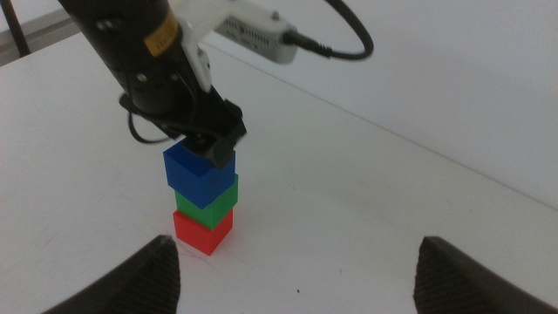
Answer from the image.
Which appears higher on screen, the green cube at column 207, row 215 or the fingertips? The green cube at column 207, row 215.
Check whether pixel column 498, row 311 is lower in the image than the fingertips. Yes.
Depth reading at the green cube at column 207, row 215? 438 mm.
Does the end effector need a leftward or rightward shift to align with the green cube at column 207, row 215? Left.
